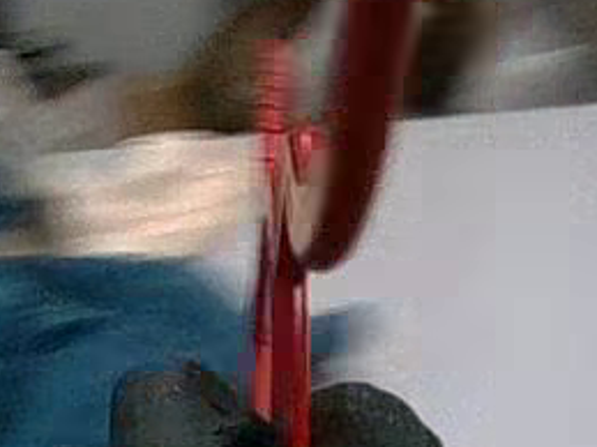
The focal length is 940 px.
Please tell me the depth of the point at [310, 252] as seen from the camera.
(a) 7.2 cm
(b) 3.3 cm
(a) 7.2 cm
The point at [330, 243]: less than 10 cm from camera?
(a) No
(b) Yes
(b) Yes
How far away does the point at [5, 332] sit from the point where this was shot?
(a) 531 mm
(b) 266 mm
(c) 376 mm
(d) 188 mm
(c) 376 mm
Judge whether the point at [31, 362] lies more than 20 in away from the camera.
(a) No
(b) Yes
(a) No
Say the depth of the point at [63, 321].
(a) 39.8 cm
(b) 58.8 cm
(a) 39.8 cm
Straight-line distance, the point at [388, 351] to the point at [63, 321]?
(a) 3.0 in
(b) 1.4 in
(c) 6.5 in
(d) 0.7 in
(c) 6.5 in
